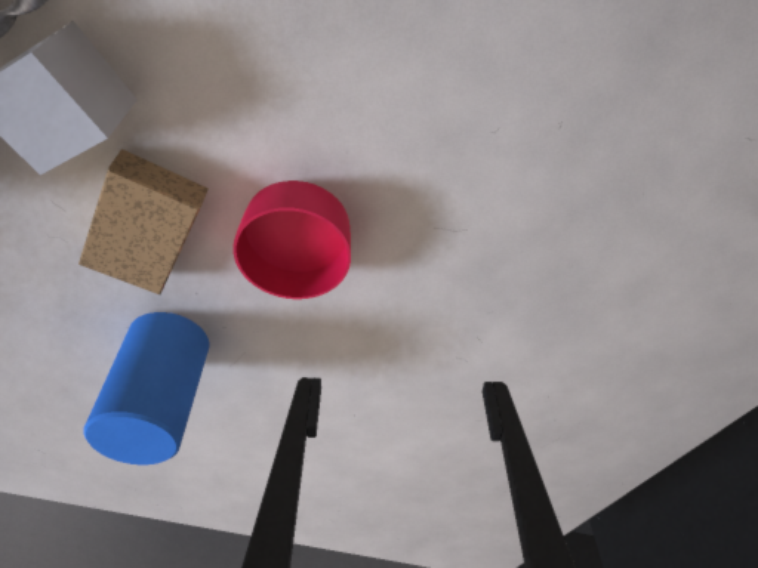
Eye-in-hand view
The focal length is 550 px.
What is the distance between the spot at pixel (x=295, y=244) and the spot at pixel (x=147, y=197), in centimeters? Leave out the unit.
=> 5.9
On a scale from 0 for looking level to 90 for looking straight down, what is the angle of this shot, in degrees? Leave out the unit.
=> 48
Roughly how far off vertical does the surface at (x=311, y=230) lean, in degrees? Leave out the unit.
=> 90
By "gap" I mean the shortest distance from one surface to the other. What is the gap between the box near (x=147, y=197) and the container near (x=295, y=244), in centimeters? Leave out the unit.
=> 1.5
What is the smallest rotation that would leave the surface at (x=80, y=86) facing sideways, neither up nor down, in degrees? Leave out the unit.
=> 0
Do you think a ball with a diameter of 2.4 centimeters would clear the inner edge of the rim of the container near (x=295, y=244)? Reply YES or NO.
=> YES
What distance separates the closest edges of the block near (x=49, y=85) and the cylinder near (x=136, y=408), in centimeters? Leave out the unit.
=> 9.0
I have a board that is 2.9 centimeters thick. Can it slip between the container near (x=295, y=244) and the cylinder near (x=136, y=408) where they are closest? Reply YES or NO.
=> YES
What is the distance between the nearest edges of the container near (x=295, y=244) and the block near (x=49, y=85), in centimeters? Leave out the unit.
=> 5.2
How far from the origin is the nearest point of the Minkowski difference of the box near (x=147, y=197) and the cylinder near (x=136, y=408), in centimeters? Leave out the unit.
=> 2.4
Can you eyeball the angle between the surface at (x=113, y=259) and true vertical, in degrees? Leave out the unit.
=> 90
